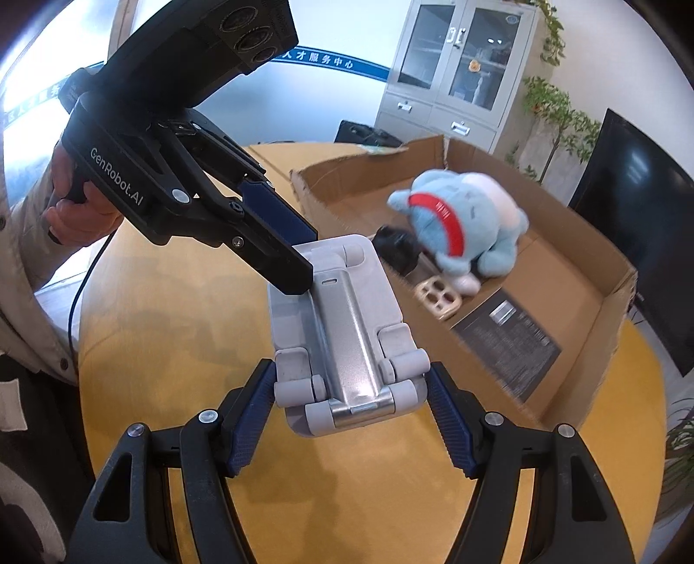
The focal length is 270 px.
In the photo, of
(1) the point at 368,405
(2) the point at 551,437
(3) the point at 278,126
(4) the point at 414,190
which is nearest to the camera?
(2) the point at 551,437

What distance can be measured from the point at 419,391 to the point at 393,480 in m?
0.13

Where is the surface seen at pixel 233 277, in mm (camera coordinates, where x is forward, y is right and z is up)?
(294, -134, 18)

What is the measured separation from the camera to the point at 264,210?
154 millimetres

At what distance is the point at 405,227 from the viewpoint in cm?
38.8

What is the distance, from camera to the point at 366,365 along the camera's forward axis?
0.341 feet

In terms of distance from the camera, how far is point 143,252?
0.949 feet

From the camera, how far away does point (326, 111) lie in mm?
1342

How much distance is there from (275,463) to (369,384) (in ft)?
0.42

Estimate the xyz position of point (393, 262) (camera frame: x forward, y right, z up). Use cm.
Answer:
(28.1, 4.9, 3.1)

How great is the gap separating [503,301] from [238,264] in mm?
308

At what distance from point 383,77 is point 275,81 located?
693 millimetres

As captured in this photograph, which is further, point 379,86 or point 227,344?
point 379,86

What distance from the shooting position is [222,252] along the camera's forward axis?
321 millimetres

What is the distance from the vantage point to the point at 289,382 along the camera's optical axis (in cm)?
10.5

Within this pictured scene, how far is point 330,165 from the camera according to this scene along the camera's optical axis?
0.38 meters

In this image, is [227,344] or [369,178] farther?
[369,178]

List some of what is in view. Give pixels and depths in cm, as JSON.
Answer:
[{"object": "phone stand", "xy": [347, 321], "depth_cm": 11.4}]
